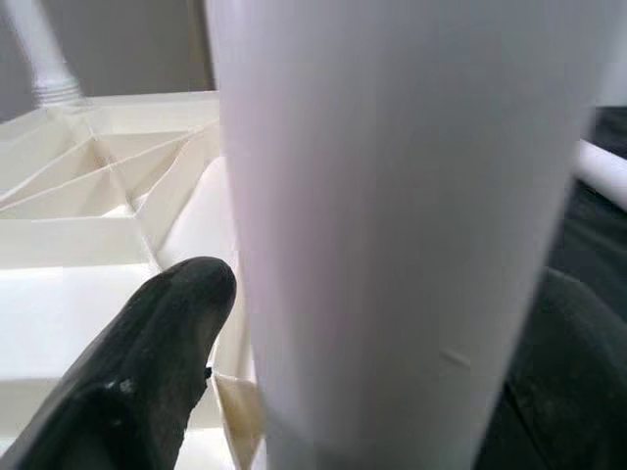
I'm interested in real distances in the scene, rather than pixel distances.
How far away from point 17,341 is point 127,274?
5.4 cm

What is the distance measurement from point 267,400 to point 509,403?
45 millimetres

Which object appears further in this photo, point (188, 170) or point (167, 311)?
point (188, 170)

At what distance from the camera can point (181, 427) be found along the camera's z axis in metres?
0.06

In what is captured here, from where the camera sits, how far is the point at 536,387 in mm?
66

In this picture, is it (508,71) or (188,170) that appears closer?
(508,71)

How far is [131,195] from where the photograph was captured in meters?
0.27

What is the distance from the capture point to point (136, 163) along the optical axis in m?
0.29

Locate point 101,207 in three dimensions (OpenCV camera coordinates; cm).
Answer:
(-14.0, -1.4, 25.9)

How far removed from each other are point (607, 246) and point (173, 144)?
285 mm

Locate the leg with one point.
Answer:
(392, 225)

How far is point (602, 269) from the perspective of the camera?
186 mm

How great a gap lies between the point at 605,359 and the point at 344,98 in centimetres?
5.5

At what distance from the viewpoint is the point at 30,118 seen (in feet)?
1.28

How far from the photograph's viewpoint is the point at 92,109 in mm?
395

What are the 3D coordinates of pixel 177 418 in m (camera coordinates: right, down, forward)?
(-0.021, 0.030, 0.062)

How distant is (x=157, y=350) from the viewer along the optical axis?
64mm

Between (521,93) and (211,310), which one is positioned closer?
(521,93)
